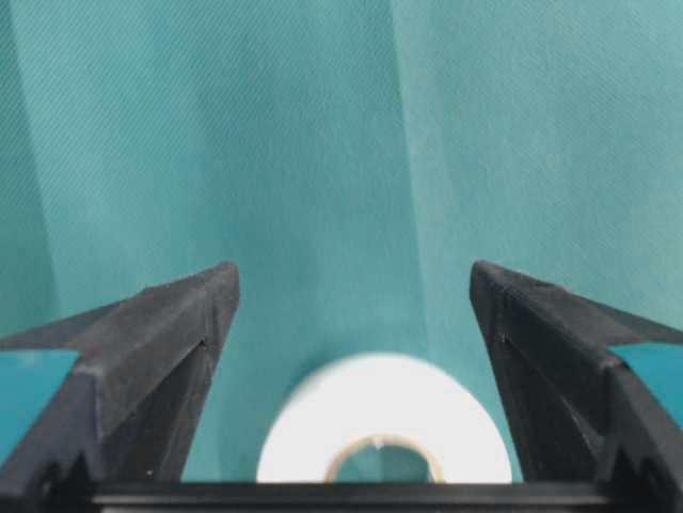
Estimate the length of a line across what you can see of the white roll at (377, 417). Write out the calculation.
Physical size: about 6.2 cm
Endpoints: (279, 417), (490, 418)
Size in the image = sqrt((490 - 279)^2 + (418 - 417)^2) = 211 px
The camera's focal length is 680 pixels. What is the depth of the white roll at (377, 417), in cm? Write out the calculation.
Distance = focal length * physical size / size in the image = 680 * 6.2 / 211 = 20.0 cm
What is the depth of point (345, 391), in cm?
20.2
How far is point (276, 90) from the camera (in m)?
0.212
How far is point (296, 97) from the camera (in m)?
0.213
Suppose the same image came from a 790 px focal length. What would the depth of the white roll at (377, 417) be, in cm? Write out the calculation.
Distance = focal length * physical size / size in the image = 790 * 6.2 / 211 = 23.2 cm
